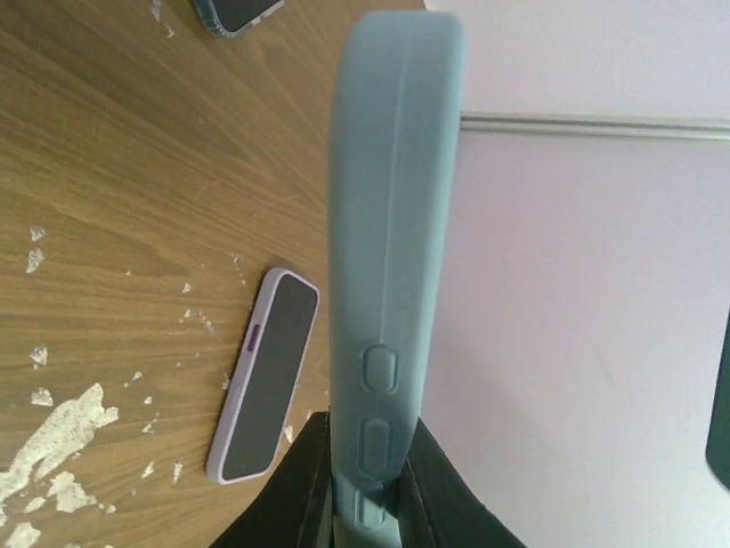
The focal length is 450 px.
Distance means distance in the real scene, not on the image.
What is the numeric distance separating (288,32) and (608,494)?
780 millimetres

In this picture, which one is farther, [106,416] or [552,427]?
[552,427]

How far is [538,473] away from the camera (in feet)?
2.420

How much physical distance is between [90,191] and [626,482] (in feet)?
2.662

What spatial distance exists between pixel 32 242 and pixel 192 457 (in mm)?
166

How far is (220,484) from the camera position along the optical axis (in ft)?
1.020

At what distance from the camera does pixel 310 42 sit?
1.065 feet

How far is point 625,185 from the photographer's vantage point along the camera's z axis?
2.476 ft

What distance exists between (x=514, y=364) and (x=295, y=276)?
0.558 metres

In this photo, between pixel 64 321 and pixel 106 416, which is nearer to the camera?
pixel 64 321

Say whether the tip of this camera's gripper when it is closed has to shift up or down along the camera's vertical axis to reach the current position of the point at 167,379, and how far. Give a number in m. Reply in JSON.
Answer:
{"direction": "down", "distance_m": 0.022}

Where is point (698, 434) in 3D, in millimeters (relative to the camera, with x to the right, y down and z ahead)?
(506, 235, 668)

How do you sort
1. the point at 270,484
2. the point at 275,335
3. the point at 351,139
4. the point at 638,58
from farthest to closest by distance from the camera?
1. the point at 638,58
2. the point at 275,335
3. the point at 270,484
4. the point at 351,139

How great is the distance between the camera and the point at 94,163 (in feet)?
0.618

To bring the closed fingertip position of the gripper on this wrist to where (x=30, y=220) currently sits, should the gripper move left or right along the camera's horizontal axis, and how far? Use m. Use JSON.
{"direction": "left", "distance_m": 0.128}

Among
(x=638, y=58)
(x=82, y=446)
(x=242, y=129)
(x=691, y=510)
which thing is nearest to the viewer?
(x=82, y=446)

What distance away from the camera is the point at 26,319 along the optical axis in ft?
0.569

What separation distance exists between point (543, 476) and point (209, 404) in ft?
2.126

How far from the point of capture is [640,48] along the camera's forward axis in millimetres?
568

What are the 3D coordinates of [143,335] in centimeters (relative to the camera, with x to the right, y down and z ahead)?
(-11.2, 2.9, 22.7)

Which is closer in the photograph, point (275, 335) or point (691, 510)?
point (275, 335)

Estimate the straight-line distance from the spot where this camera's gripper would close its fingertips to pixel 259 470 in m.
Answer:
0.273

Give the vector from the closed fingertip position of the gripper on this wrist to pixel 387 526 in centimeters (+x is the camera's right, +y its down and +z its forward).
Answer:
(0.3, 0.5, -2.5)

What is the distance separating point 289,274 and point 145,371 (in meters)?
0.121

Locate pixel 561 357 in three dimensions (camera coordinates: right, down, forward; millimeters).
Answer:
(333, 133, 748)

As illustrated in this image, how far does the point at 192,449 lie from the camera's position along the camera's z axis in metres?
0.276

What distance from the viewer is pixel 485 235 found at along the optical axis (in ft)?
2.692
